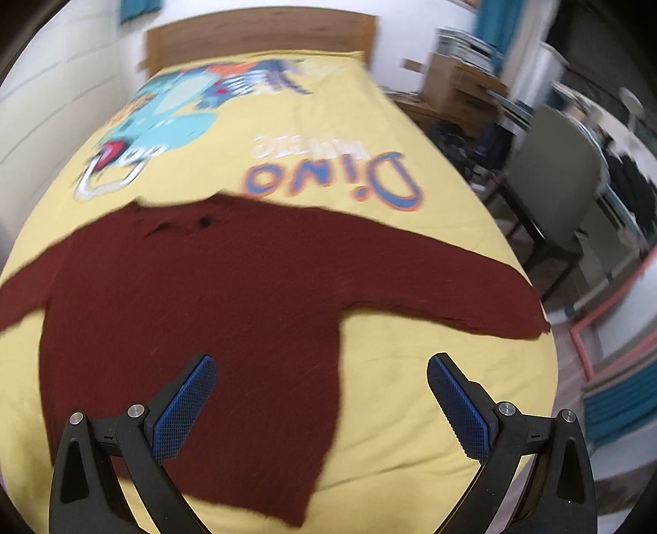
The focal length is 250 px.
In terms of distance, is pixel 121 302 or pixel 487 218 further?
pixel 487 218

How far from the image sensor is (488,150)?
1177mm

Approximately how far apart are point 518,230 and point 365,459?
1698mm

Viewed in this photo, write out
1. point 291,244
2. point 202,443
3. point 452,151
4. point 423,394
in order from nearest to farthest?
point 202,443 → point 423,394 → point 291,244 → point 452,151

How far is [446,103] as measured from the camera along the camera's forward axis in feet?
3.835

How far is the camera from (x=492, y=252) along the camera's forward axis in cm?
40.0

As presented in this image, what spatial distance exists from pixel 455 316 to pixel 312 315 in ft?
0.637

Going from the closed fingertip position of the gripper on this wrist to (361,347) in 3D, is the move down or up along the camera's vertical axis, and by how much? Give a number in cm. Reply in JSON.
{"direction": "down", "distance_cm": 4.0}

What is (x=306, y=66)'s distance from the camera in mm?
956

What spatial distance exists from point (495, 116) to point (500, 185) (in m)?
0.918

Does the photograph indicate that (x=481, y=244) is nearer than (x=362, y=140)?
Yes

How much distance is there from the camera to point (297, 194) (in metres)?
0.408

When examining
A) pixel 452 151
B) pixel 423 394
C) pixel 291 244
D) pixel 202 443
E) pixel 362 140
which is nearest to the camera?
pixel 202 443

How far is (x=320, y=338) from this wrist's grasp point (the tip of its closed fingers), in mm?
149

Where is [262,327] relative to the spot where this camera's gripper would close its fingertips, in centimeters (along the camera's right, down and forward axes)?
(-7.1, 1.6, 14.4)

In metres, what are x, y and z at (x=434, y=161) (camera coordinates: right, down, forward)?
(0.291, -0.316, 0.574)

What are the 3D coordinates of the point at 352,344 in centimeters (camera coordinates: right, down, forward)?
(3.2, 7.3, 28.1)

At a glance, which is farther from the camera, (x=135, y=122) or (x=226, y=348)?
(x=135, y=122)

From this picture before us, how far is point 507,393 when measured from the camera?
0.848 feet

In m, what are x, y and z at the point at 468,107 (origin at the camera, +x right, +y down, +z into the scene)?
(0.931, -1.126, 1.157)

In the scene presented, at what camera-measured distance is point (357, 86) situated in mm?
911

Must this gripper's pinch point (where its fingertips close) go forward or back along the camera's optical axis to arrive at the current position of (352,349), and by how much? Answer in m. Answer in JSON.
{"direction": "forward", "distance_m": 0.149}

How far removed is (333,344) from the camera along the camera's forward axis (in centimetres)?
27.4

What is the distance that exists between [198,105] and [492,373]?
113.1 centimetres

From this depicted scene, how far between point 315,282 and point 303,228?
0.090m

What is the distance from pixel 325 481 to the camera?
0.658ft

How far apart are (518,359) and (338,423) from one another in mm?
287
